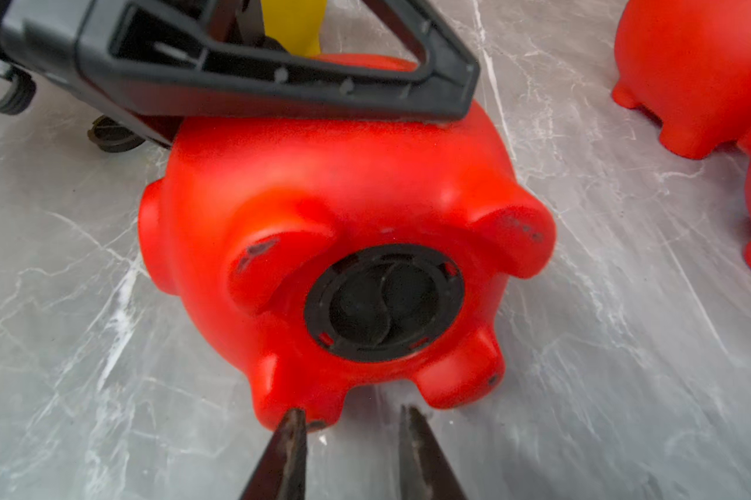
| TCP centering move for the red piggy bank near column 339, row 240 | 0.4cm to the left and 4.3cm up. |
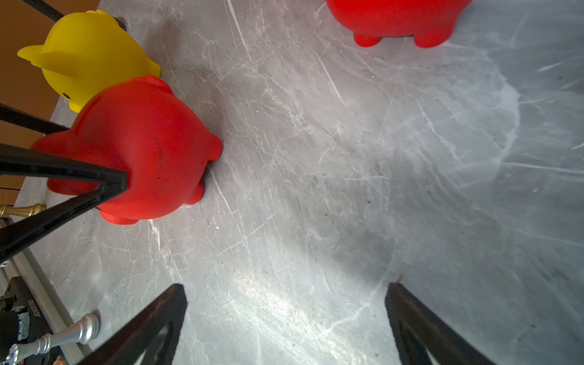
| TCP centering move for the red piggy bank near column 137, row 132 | 11.4cm to the left and 4.7cm up. |
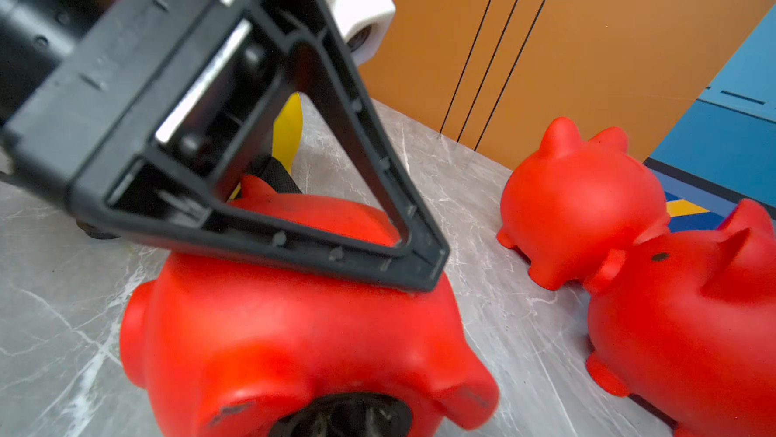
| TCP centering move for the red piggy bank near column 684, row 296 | 17.1cm to the right and 0.4cm up. |
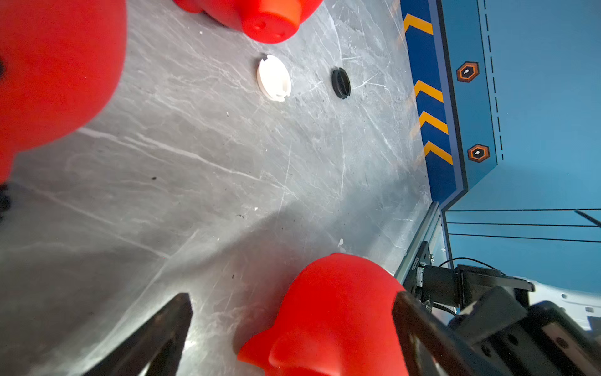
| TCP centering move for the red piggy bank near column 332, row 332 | 2.0cm to the right and 2.5cm down. |
